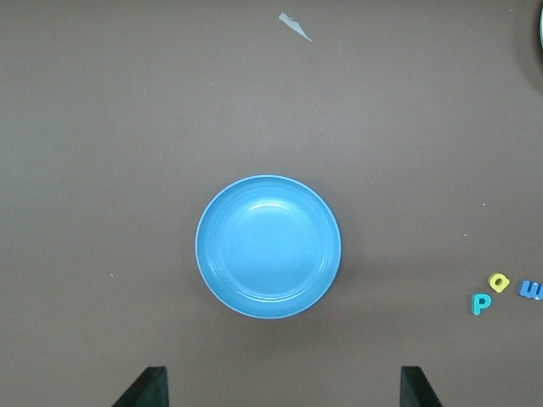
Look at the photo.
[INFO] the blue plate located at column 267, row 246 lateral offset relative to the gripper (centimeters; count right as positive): -5
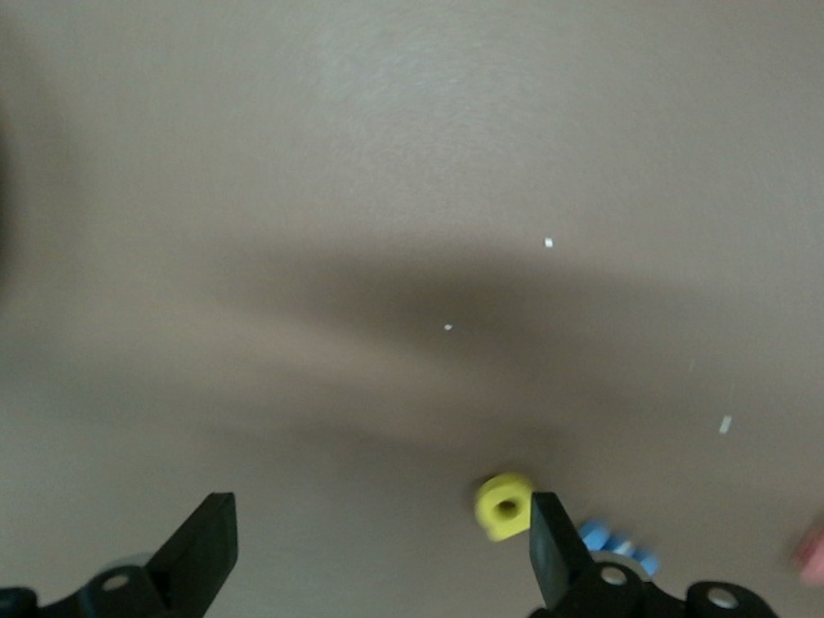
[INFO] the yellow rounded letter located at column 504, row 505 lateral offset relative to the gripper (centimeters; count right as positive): +5
